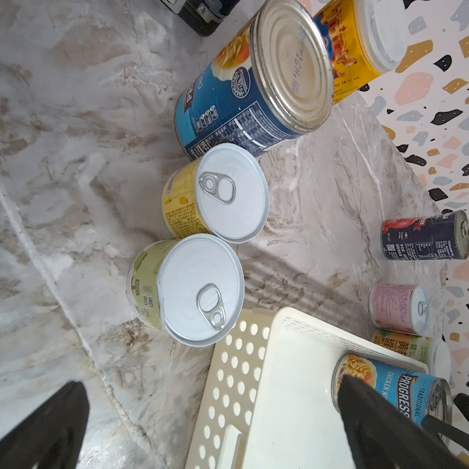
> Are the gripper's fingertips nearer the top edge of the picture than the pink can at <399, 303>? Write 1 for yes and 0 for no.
0
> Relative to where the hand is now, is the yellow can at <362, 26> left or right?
right
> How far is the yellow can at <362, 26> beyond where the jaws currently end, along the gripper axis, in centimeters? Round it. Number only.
17
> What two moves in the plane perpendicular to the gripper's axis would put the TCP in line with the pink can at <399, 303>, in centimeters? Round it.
right by 29 / down by 18
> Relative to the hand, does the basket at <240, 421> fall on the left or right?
right
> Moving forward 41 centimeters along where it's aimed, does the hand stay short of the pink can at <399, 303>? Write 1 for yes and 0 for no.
0
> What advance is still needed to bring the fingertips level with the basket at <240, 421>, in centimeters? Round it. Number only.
6
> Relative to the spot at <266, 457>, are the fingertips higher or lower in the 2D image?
higher
